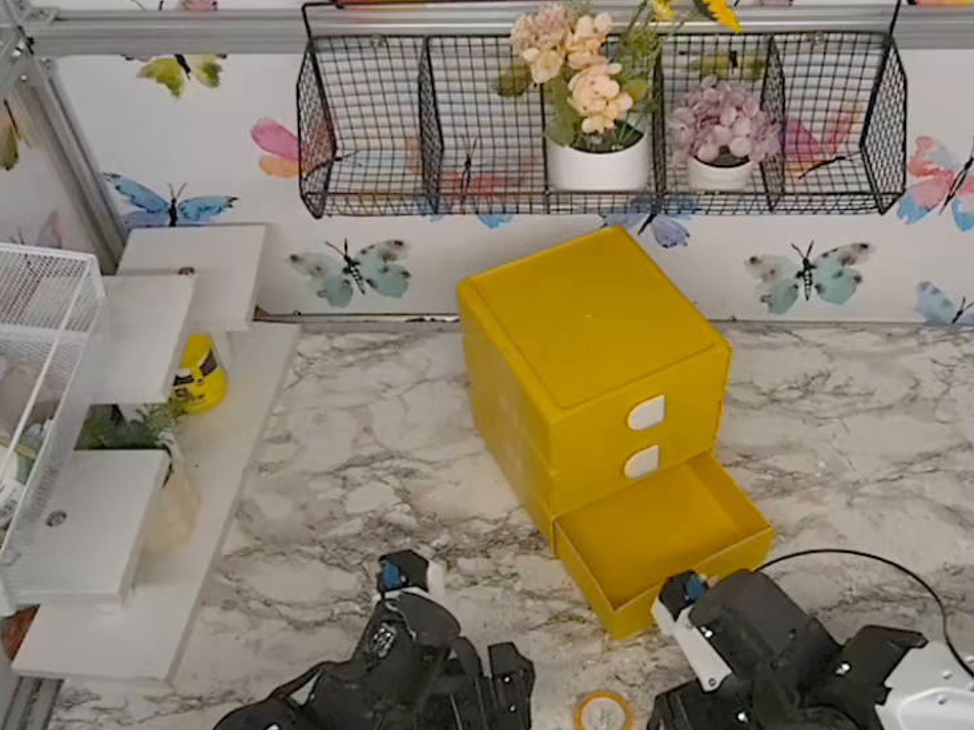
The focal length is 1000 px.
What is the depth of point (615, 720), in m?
0.917
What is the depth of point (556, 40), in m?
0.830
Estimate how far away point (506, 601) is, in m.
0.998
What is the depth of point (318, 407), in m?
1.155
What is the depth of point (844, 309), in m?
1.249
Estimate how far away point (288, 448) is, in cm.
112.3
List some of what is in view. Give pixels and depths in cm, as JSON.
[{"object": "peach flowers white pot", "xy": [591, 75], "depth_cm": 81.9}, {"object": "purple flowers small pot", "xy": [721, 130], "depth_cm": 89.0}, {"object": "white stepped shelf", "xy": [97, 601], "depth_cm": 96.7}, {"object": "yellow toy figure", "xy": [206, 383], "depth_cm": 110.0}, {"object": "small green plant", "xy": [144, 424], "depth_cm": 98.4}]
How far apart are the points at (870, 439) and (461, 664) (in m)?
0.594
